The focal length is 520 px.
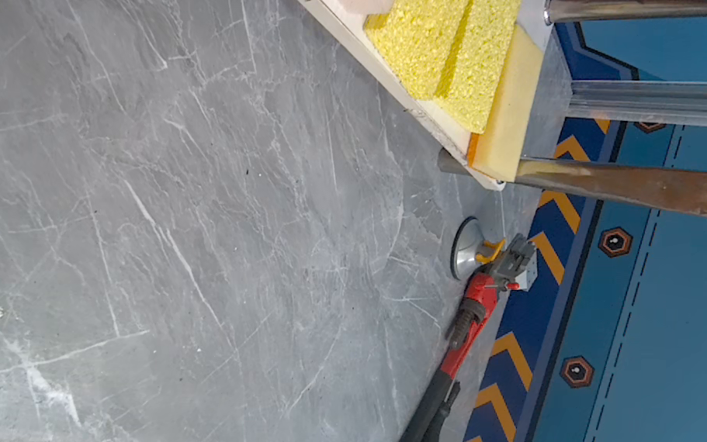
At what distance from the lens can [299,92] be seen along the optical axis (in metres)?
0.39

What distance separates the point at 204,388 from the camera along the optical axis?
0.36 metres

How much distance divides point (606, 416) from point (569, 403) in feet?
0.16

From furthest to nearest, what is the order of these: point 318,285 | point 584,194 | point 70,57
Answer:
point 584,194
point 318,285
point 70,57

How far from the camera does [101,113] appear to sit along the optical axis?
0.27m

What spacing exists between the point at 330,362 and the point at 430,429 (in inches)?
9.27

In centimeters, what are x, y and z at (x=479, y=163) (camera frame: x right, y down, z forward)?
(10.6, -4.6, 47.0)

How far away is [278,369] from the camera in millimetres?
421

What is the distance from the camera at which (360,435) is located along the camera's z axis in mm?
548

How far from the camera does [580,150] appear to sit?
93.0cm

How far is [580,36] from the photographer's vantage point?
83.2 centimetres

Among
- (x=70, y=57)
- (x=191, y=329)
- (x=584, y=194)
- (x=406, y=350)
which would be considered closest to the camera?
(x=70, y=57)

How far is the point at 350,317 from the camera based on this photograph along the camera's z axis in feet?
1.62

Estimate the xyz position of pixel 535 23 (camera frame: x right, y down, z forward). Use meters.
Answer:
(0.171, -0.177, 0.535)

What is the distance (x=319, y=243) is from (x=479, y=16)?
204 millimetres

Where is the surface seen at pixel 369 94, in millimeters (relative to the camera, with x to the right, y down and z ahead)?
(10, -100, 455)

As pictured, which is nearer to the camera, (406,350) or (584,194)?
(584,194)

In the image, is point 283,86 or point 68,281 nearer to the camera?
point 68,281

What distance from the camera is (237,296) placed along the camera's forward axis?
371mm

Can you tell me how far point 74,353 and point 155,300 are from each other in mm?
55

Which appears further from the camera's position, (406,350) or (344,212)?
(406,350)

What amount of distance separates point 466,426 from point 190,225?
0.61 m

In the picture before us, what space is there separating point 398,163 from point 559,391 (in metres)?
0.51
